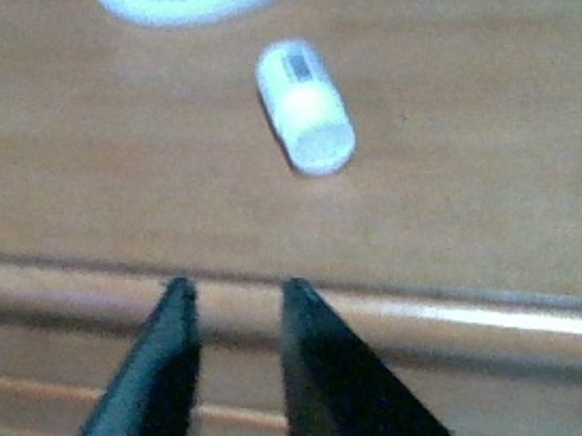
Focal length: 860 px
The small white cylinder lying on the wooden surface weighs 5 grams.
depth from camera for the spot near (546, 88)

415 mm, roughly.

Check if the medicine bottle near (304, 107) is closer to camera than pixel (570, 5). True or false?

true

Find the distance between pixel (185, 127) and the camera.

Estimated at 423 mm.

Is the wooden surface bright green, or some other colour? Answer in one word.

Brown

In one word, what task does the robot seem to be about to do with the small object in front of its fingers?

Grasping

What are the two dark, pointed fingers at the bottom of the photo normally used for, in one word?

Gripping

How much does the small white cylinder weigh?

5 grams

